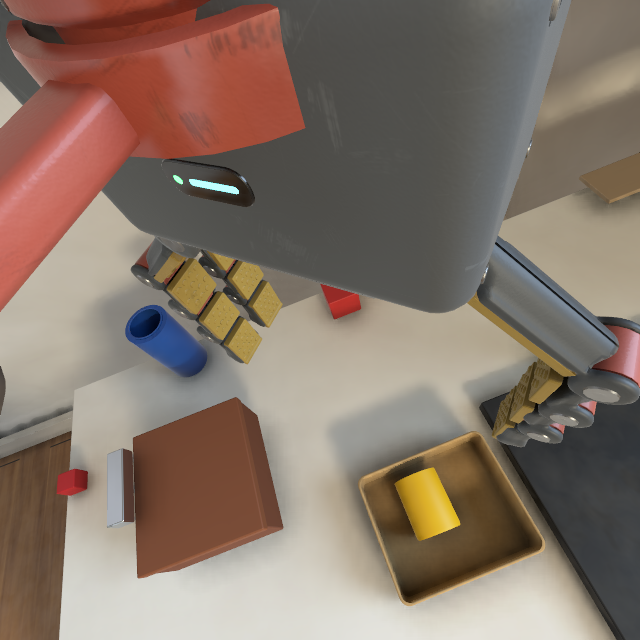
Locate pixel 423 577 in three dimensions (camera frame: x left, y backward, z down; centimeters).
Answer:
(-11.7, -41.6, 29.2)

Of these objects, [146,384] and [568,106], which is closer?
[146,384]

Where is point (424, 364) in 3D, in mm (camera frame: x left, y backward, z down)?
(-156, -546, 66)

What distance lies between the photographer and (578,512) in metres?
0.402

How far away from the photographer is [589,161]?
125.6 centimetres

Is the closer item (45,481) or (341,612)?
(341,612)

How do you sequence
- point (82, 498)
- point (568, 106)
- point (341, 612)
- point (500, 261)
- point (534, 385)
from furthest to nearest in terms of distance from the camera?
1. point (568, 106)
2. point (82, 498)
3. point (341, 612)
4. point (534, 385)
5. point (500, 261)

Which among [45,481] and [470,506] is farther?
[45,481]

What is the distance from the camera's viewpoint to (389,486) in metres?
0.470

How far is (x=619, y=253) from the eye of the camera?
57.3 centimetres

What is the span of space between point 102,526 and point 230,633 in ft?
0.773

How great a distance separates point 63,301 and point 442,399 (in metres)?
1.045

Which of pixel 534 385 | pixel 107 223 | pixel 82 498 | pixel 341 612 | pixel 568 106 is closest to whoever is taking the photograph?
pixel 534 385

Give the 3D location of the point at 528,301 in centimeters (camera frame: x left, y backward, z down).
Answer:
(-4.8, -8.5, -0.4)

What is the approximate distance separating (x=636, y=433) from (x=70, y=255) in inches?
45.41

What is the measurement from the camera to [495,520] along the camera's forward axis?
0.430 m

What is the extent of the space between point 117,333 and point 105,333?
0.034 meters

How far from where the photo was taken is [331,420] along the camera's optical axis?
53.1 cm

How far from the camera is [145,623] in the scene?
45.0cm

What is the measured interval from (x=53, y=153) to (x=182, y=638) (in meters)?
0.576

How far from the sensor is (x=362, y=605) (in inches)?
16.41

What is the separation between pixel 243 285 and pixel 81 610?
550 millimetres

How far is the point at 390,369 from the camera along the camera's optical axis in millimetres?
552
